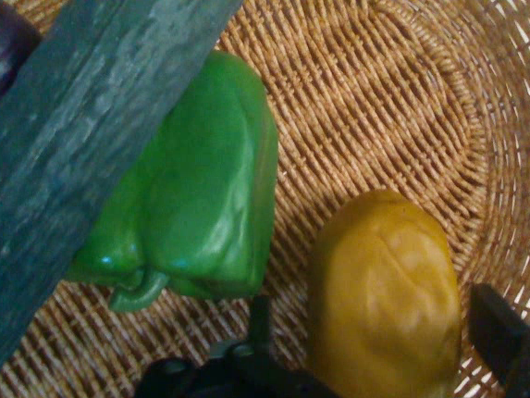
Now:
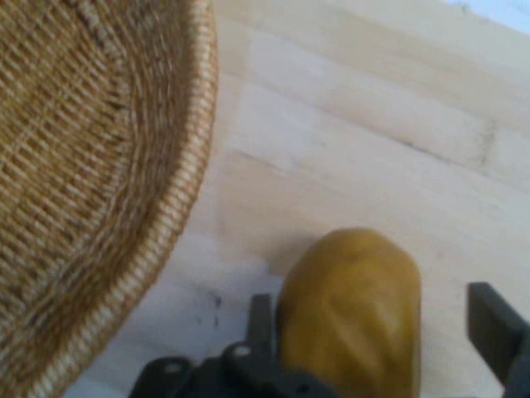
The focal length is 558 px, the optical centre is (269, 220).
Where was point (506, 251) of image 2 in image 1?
out of view
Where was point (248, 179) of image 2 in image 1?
out of view
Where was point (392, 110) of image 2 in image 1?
out of view
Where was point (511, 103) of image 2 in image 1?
out of view
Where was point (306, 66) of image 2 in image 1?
out of view
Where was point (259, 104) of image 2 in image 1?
out of view
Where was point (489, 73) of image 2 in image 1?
out of view
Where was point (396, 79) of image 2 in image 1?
out of view
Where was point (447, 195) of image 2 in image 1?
out of view
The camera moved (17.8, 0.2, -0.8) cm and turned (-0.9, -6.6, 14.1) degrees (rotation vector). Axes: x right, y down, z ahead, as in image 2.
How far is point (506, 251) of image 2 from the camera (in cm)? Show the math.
In image 1: out of view, so can't triangulate
Estimated depth ≈ 24.1 cm
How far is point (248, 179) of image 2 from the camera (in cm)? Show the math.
In image 1: out of view, so can't triangulate
Estimated depth ≈ 24.6 cm
